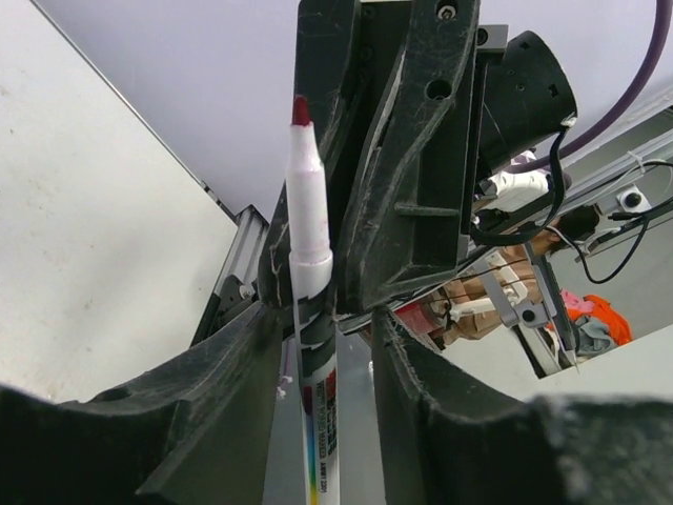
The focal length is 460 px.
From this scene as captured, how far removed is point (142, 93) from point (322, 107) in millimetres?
698

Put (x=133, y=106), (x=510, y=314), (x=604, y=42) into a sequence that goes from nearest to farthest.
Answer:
(x=604, y=42), (x=133, y=106), (x=510, y=314)

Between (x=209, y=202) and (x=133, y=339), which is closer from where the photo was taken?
(x=133, y=339)

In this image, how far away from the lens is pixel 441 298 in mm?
1061

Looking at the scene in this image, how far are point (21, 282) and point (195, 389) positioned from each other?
1.295ft

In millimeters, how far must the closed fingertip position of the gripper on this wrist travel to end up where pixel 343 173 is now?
45

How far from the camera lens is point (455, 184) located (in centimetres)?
16.5

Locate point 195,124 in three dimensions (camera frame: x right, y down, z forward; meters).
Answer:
(-0.236, -0.213, 0.761)

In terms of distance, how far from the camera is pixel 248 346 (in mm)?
103

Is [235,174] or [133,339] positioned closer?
[133,339]

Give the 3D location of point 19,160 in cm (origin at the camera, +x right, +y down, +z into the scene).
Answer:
(-31.5, -9.1, 45.0)

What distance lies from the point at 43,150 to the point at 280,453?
0.439 meters

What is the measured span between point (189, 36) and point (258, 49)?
0.104 meters

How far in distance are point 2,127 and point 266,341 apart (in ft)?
1.575

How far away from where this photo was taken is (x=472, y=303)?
1458mm

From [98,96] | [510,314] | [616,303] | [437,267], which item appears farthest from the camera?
[616,303]

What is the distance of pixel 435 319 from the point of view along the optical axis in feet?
3.477

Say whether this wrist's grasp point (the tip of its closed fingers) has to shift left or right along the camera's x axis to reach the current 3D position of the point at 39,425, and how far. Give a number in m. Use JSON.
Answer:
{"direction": "left", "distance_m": 0.021}

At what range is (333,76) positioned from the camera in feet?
0.499

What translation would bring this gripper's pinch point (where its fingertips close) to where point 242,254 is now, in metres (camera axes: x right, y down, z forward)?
(-0.146, -0.016, 0.583)

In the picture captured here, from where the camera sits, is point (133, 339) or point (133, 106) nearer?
point (133, 339)

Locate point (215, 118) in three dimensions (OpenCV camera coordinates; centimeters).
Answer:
(-20.1, -22.2, 75.5)

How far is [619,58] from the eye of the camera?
2.272 ft

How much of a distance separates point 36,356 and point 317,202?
1.219 ft

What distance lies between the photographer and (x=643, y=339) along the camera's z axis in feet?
8.170

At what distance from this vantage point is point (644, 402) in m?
0.034

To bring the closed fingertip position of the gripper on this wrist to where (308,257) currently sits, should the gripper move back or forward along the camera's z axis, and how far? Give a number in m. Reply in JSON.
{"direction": "back", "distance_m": 0.049}
